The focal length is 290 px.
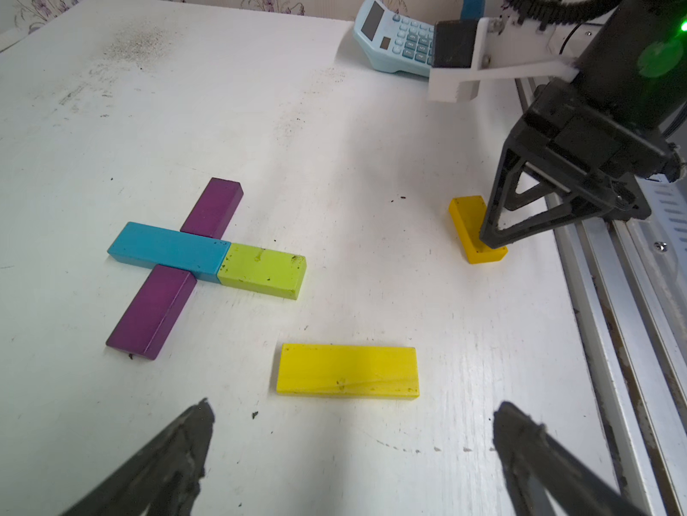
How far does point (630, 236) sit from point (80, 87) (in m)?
0.633

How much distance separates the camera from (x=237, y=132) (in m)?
0.326

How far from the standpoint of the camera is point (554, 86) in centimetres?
15.8

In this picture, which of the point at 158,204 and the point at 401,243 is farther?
the point at 158,204

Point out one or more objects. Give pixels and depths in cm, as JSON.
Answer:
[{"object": "long yellow block", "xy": [346, 370], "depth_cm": 18.8}]

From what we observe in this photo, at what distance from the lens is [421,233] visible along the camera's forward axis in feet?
0.843

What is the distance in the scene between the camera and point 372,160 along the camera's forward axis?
0.995 feet

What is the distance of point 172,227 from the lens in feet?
0.851

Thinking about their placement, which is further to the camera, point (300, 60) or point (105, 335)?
point (300, 60)

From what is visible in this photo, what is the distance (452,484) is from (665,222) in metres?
0.302

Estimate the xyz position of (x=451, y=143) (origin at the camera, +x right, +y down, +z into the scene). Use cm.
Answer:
(12.3, -12.1, 32.0)

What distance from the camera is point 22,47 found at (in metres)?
0.417

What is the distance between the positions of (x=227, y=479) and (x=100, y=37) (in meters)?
0.582

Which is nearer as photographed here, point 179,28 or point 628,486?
point 628,486

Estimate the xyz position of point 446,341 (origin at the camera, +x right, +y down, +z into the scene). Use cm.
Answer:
(7.6, 5.7, 21.0)

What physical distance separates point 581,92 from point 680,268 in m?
0.202

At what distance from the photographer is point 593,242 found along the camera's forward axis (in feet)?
0.835

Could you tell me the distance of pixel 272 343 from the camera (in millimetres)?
209
